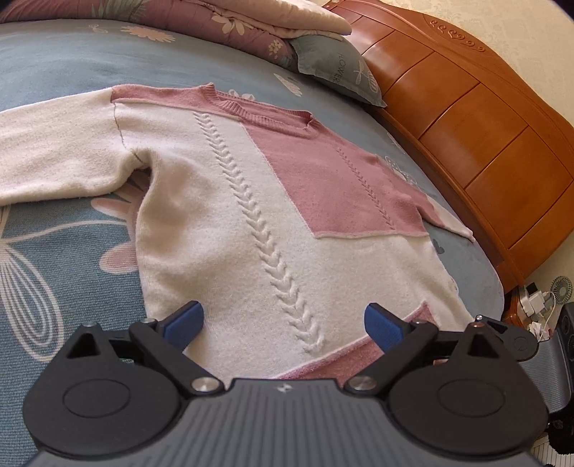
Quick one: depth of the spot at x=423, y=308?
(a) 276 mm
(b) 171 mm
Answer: a
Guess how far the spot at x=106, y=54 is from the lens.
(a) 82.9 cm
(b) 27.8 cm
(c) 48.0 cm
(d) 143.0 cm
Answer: b
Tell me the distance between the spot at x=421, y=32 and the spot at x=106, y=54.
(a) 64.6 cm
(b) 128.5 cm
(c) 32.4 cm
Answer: b
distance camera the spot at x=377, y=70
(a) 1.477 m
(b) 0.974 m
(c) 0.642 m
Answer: b
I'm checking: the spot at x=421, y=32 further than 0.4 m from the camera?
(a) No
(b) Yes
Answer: b
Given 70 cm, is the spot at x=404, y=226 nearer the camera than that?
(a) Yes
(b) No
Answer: a
